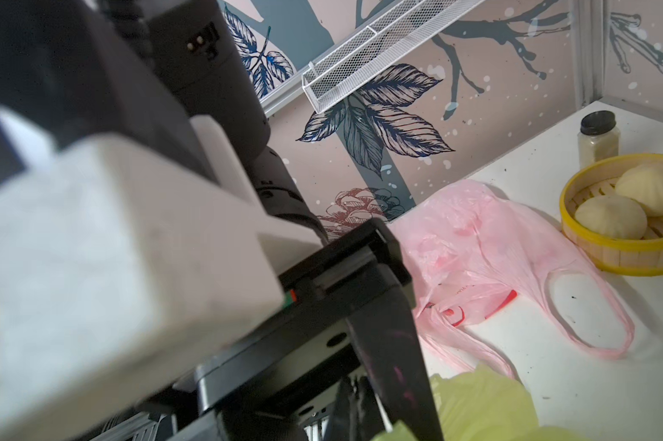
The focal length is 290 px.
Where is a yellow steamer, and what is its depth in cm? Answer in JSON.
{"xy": [641, 257], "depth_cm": 36.6}
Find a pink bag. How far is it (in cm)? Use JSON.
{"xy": [473, 248], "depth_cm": 53.3}
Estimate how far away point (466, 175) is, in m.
0.759
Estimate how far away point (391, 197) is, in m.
0.764
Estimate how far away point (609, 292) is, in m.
0.359
